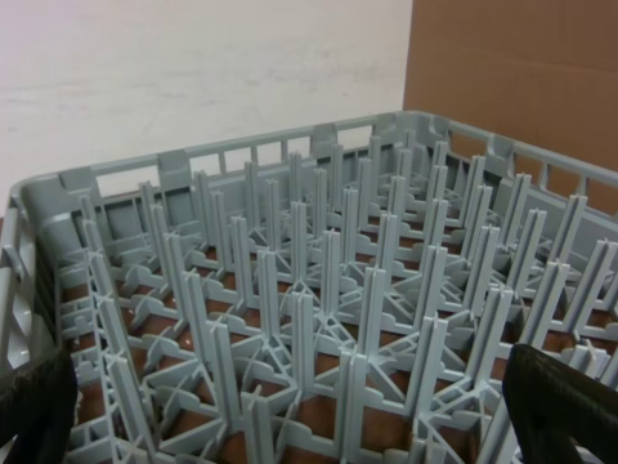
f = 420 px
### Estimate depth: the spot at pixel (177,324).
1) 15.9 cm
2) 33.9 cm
2

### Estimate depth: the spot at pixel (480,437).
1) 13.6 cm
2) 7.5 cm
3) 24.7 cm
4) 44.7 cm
3

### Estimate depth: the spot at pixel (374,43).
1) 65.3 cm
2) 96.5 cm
1

